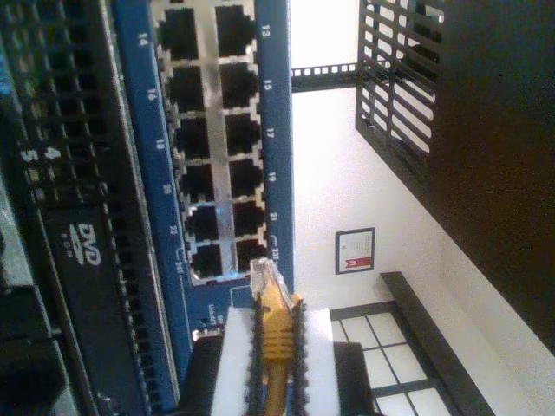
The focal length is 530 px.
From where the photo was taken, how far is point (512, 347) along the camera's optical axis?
288.1cm

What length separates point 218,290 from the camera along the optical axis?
0.596ft

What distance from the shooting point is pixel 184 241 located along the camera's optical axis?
168 mm

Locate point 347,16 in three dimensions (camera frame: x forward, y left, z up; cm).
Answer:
(261.3, -31.2, 93.6)

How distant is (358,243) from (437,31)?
303.4cm

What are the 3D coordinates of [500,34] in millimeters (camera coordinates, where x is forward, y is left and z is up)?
(311, -127, 100)

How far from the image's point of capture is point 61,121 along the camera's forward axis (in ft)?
0.43

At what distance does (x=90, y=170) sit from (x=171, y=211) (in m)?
0.03

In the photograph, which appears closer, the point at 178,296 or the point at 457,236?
the point at 178,296

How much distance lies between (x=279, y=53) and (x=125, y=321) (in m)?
0.09

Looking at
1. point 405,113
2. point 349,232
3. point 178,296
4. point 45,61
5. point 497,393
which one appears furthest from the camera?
point 349,232

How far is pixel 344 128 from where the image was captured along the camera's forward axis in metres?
2.92

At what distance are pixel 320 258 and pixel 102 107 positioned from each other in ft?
10.76

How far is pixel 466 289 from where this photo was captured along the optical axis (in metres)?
3.36

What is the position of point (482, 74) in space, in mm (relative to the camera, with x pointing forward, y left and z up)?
(334, -125, 83)

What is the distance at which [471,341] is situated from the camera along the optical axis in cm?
312.4

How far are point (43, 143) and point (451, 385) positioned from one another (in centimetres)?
289.5

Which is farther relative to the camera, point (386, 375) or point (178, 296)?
point (386, 375)

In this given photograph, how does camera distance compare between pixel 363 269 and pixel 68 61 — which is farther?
pixel 363 269

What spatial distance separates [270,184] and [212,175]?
0.02 meters

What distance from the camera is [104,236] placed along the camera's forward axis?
0.15 meters

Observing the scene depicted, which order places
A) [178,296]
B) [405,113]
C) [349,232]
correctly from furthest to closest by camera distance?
[349,232]
[405,113]
[178,296]

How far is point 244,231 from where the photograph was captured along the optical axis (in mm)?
172
